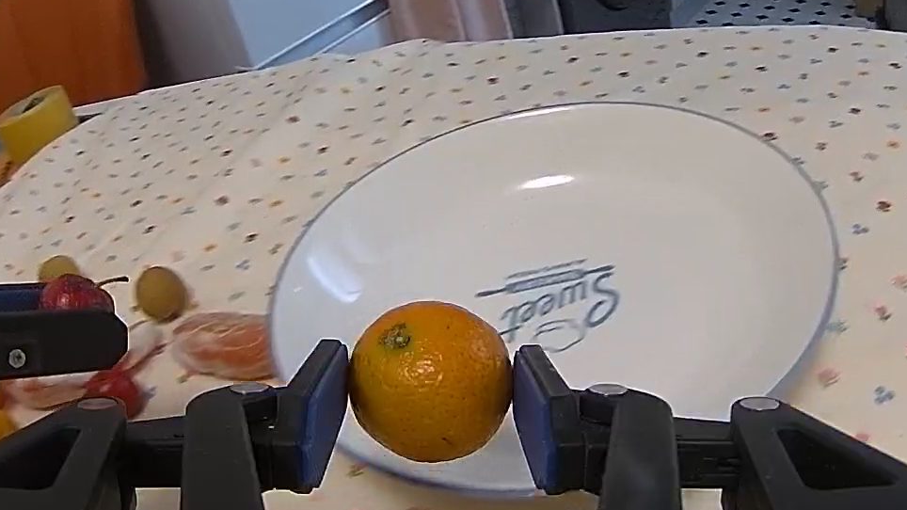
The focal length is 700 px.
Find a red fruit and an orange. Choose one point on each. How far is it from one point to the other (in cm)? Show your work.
Red fruit: at (71, 292), depth ≈ 18.9 cm
Orange: at (432, 376), depth ≈ 13.1 cm
Gap in the image plane ≈ 10.8 cm
Depth gap = 18.9 − 13.1 = 5.8 cm
Straight-line distance = √(gap in the image plane² + depth gap²) = √(10.8² + 5.8²) = 12.3 cm
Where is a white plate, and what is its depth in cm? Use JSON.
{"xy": [641, 241], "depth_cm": 27.7}
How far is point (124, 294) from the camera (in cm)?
35.3
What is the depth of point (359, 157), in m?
0.42
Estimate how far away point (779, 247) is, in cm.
22.7
